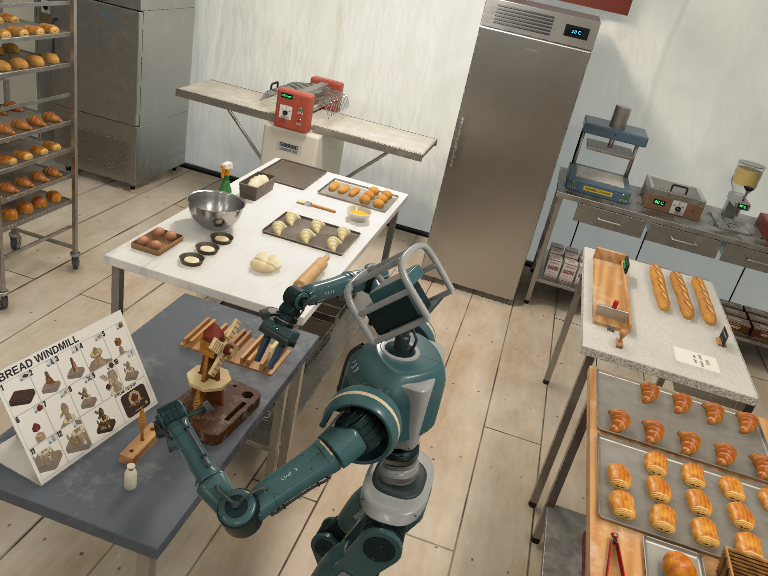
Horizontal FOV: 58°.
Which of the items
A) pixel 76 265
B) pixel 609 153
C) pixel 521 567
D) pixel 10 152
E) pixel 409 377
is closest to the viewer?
pixel 409 377

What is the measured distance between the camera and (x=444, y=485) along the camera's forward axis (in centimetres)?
325.7

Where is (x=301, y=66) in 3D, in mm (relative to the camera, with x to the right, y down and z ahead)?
(-693, -1860, 5813)

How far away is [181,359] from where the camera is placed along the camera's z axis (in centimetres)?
228.0

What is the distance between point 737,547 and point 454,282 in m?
3.358

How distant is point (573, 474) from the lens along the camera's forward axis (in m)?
3.514

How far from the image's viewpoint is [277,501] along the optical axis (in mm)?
1463

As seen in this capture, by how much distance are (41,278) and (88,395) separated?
267.9 cm

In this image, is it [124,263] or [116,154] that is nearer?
[124,263]

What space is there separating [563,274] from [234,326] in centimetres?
359.4

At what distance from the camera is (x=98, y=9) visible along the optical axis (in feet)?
16.481

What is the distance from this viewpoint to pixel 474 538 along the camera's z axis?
2.998 m

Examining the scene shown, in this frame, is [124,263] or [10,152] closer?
[124,263]

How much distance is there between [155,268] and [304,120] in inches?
99.94

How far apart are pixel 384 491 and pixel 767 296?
487.1cm

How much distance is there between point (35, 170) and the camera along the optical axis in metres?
4.032

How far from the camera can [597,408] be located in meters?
2.400

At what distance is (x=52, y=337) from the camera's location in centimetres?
368.4

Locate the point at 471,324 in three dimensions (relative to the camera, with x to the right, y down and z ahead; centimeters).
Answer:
(59.8, 24.9, 472.7)

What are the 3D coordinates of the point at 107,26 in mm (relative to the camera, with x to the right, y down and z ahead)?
(-2020, -1911, 5057)

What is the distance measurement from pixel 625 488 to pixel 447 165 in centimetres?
313.3

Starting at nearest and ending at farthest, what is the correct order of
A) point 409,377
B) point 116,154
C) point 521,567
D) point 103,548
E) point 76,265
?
1. point 409,377
2. point 103,548
3. point 521,567
4. point 76,265
5. point 116,154

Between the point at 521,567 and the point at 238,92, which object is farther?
the point at 238,92
